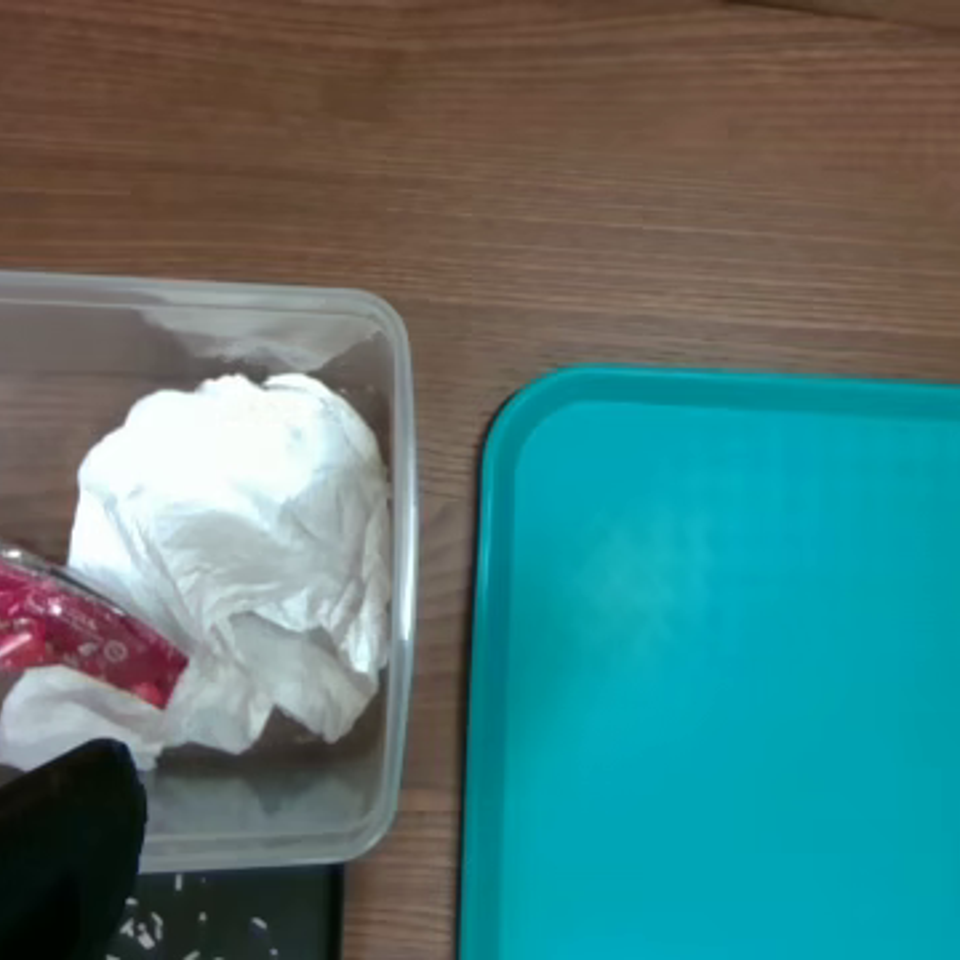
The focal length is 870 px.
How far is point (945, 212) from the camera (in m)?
0.434
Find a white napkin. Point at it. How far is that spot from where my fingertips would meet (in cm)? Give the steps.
Where the fingertips would meet: at (551, 790), depth ~ 9.5 cm
White napkin: at (233, 505), depth ~ 34.6 cm
Forward = object depth - fingertip depth = 34.6 - 9.5 = 25.1 cm
Right of the fingertips ~ -13.0 cm
Down from the fingertips ~ -2.5 cm
Total distance = sqrt(forward**2 + right**2 + down**2) = sqrt(25.1**2 + (-13.0)**2 + (-2.5)**2) = 28.4 cm
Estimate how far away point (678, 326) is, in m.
0.407
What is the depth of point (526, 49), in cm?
41.4
